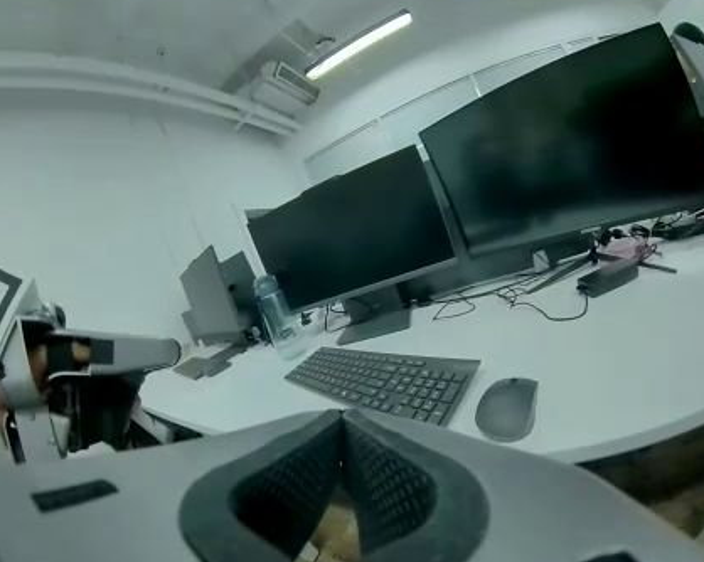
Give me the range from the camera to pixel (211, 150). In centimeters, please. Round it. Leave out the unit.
230
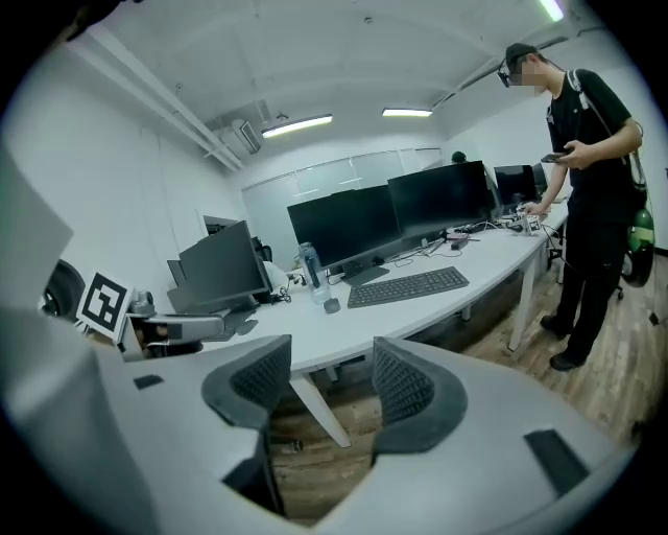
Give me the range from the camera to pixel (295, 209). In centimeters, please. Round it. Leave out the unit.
65
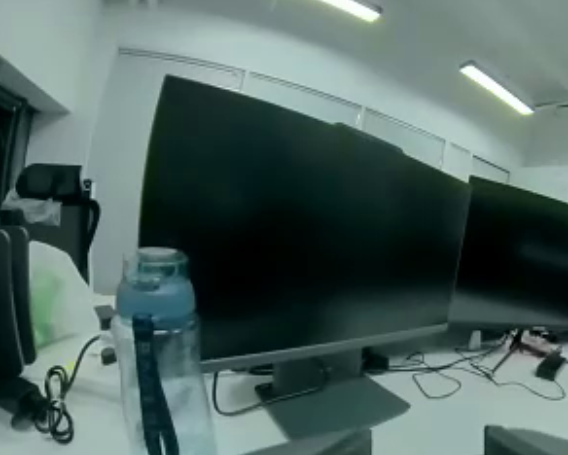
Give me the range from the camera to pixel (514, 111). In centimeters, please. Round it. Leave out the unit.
348
